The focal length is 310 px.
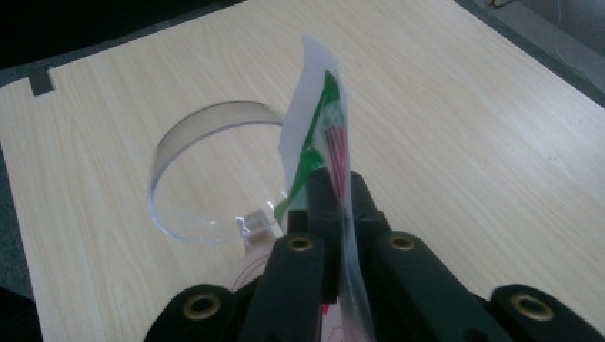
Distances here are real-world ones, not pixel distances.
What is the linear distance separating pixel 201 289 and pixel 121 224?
267 mm

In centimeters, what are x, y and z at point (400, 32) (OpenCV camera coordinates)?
(13.1, -18.5, 41.1)

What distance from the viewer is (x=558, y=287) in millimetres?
264

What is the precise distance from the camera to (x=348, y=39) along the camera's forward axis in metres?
0.402

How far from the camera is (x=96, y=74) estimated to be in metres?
0.367

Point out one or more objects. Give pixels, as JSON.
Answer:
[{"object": "clear plastic cup", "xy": [206, 177]}]

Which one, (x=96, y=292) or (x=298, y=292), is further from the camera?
(x=96, y=292)

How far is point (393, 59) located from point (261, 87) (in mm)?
169

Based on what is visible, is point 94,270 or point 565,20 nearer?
point 94,270

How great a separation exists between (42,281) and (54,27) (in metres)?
1.021

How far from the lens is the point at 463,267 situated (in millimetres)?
270

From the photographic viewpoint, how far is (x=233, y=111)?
4.93 inches

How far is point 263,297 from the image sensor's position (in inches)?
2.17

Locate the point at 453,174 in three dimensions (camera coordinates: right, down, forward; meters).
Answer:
(0.153, 0.004, 0.313)

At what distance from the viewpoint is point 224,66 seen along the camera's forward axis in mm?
376

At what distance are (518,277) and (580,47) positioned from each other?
149.1 cm

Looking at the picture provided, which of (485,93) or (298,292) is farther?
(485,93)

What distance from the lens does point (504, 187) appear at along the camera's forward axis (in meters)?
0.308
